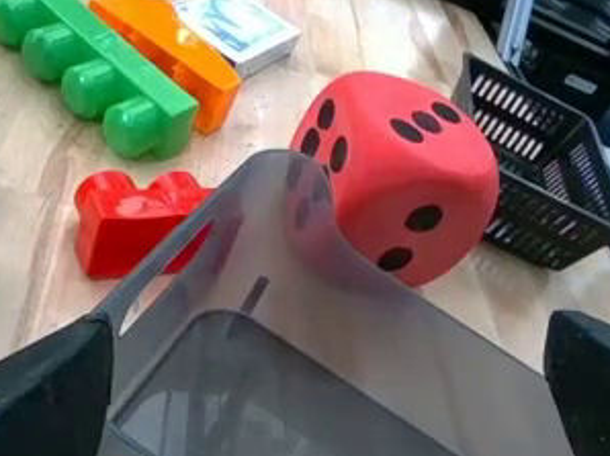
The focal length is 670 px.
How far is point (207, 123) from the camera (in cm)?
37.0
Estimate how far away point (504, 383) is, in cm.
25.8
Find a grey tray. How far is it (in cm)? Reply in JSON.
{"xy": [312, 381], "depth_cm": 28.1}
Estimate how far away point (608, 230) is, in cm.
38.5
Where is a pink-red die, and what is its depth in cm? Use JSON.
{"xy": [398, 176], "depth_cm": 28.7}
